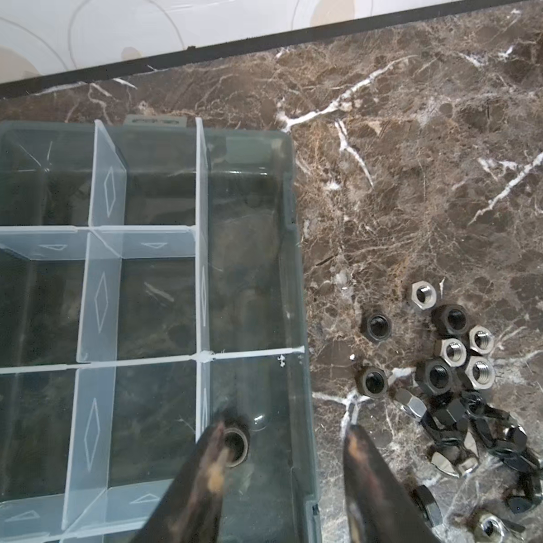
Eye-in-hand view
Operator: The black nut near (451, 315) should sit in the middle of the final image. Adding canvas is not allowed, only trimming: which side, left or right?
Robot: left
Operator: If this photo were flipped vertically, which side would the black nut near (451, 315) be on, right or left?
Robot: right
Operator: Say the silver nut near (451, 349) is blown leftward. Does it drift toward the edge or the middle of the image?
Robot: the middle
